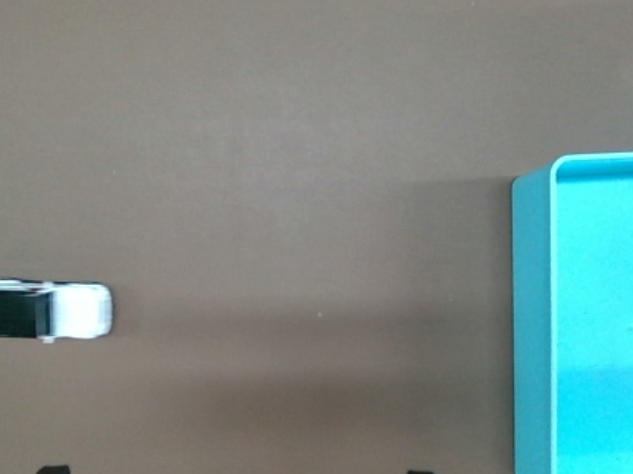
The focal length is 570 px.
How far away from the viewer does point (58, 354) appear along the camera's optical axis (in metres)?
0.53

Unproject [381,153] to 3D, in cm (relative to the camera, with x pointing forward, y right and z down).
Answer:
(54.1, 5.9, -7.7)

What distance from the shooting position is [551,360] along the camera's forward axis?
1.502 ft

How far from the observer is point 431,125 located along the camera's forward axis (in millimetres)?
543

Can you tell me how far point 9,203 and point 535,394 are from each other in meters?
0.51

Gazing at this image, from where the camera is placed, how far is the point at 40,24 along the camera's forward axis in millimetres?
521

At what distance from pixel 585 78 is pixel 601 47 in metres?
0.03

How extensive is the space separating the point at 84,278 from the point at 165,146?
0.486 ft

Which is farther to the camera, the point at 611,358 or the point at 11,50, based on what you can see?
the point at 611,358

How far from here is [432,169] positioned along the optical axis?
0.54 m

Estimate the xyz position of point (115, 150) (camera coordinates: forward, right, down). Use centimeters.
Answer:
(52.8, -18.9, -8.1)

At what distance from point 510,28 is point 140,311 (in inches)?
17.08

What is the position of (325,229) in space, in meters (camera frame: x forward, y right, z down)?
(0.541, 0.008, -0.006)

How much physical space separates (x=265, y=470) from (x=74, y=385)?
206 mm

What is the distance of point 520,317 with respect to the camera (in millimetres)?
534

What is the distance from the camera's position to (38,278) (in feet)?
1.73

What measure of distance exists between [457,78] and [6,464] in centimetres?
57.6

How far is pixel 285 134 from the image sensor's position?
21.10 inches

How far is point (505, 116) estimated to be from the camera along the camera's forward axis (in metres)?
0.55
